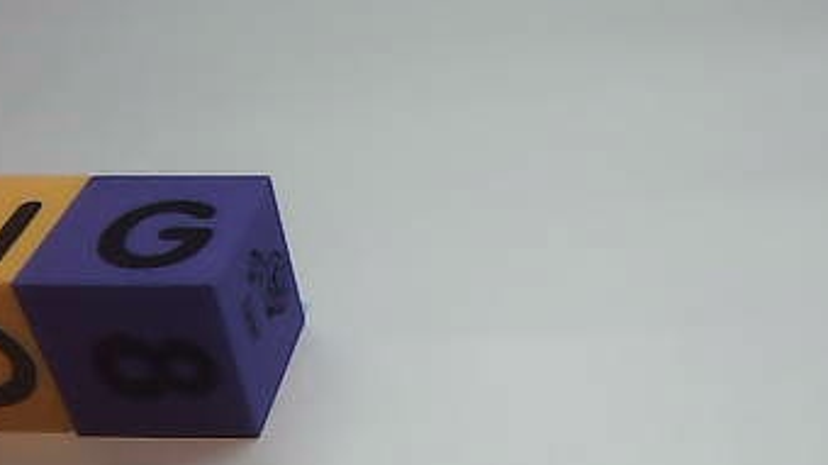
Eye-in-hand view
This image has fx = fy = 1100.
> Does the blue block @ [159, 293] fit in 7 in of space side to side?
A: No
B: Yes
B
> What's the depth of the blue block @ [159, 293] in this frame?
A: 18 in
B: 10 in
B
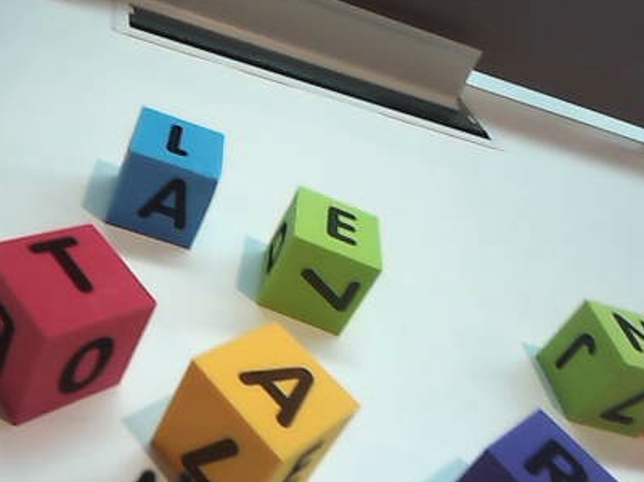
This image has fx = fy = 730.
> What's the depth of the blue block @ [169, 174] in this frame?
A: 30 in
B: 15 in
B
